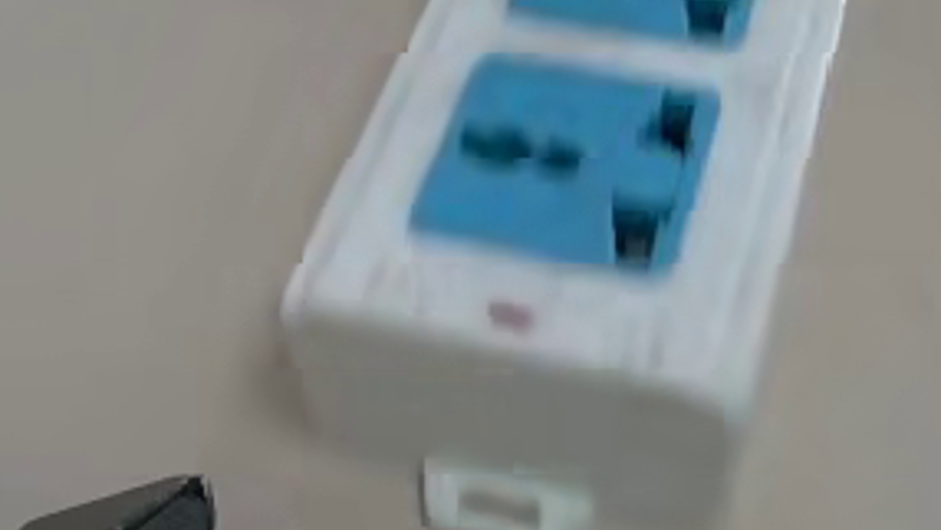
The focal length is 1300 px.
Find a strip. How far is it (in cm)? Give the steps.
Pixel: (613, 126)
Opposite edges: (428, 2), (819, 93)
Span in pixels = √((819 − 428)² + (93 − 2)²) = 401 px
Physical span ≈ 5.3 cm
Depth = focal length × physical span ÷ span in pixels = 1300 × 5.3 ÷ 401 = 17.2 cm
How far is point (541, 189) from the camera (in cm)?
15.4
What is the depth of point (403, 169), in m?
0.157
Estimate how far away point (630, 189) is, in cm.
15.4
